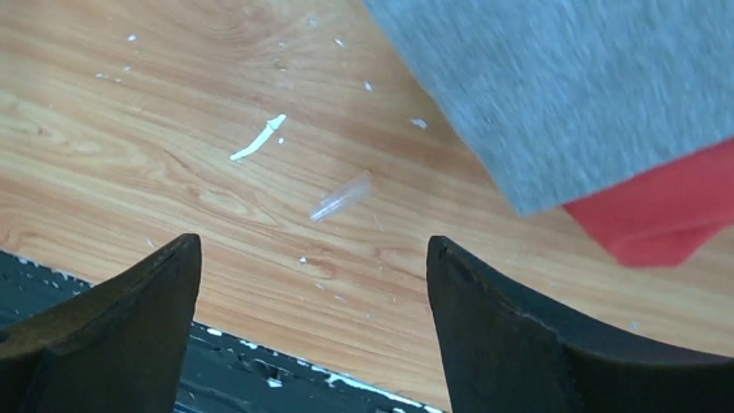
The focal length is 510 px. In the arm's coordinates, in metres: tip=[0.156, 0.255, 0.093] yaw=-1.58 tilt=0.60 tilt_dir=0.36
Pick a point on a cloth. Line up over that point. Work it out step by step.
Cloth: at (655, 216)
Where the gripper would land: (346, 170)
Offset right in the picture ≈ 0.113 m
Offset up in the picture ≈ 0.000 m
Picture right, in the arm's axes = (cos(yaw), sin(yaw)) = (cos(-1.58), sin(-1.58)) = (-0.009, -1.000)
Picture up, in the arm's axes = (-sin(yaw), cos(yaw)) = (1.000, -0.009)
Move = offset right * picture right + offset up * picture up = 0.113 * (-0.009, -1.000) + 0.000 * (1.000, -0.009) = (-0.001, -0.113) m
Goal = tip + move = (0.156, 0.255) + (-0.001, -0.113) = (0.155, 0.142) m
Distance to move = sqrt((-0.001)^2 + (-0.113)^2) = 0.113 m
Lined up already (within 0.02 m)? 0.113 >= 0.02, so no
